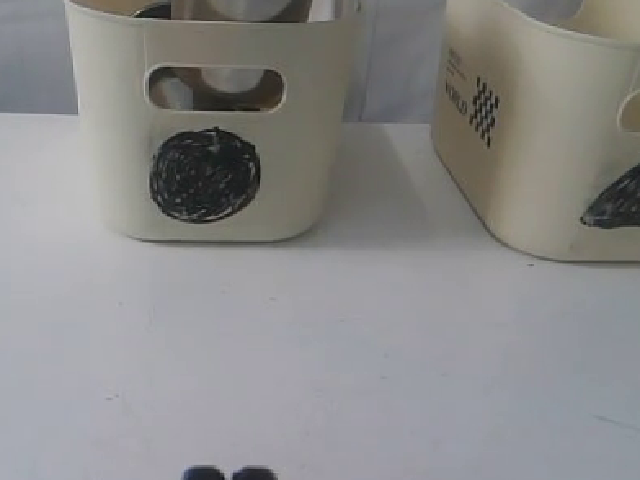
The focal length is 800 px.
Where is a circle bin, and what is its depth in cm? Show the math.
Location: (182, 172)
Opposite edges: (79, 98), (345, 98)
Apparent size = 345 − 79 = 266 px
Physical size ≈ 15.6 cm
Depth = focal length × physical size / apparent size = 800 × 15.6 / 266 = 46.9 cm
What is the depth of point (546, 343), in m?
0.445
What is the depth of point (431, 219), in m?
0.559
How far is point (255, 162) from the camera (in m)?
0.478
